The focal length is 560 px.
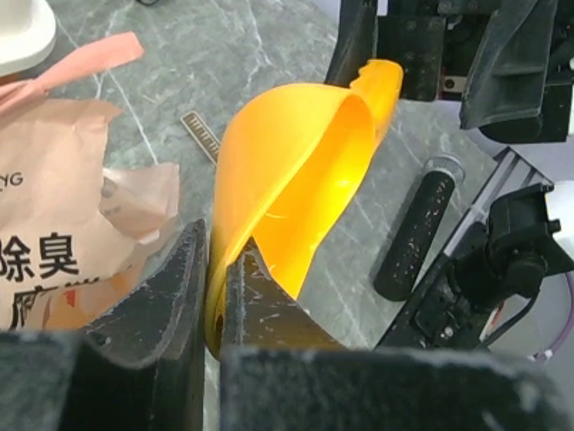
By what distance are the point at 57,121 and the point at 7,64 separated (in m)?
0.202

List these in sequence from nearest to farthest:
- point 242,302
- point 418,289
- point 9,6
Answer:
point 242,302, point 9,6, point 418,289

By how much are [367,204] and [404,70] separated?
13.56 inches

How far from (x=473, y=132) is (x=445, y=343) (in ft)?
1.249

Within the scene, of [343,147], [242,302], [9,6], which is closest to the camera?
[242,302]

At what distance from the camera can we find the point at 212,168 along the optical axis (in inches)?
23.42

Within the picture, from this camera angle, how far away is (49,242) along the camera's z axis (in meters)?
0.286

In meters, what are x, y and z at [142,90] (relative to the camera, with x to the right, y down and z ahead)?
(-0.162, -0.141, 0.609)

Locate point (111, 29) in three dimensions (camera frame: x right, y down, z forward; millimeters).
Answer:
(-209, -222, 636)

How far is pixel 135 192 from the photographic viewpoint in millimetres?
380

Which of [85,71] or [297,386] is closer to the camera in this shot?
[297,386]

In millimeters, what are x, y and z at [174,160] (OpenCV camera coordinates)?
(-119, -59, 578)

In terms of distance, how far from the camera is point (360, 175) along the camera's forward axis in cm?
20.7

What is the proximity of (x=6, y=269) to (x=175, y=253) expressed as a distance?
18.5 centimetres

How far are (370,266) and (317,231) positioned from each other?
43.1cm

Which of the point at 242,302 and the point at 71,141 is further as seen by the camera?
the point at 71,141

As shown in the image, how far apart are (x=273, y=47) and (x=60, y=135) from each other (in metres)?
0.518

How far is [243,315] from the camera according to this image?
8.8 cm

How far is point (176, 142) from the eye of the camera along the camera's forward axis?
0.592 metres

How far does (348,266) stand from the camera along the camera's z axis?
60.7 cm

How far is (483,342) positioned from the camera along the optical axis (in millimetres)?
621

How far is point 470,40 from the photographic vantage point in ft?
1.043

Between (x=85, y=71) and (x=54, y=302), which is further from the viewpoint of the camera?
(x=54, y=302)
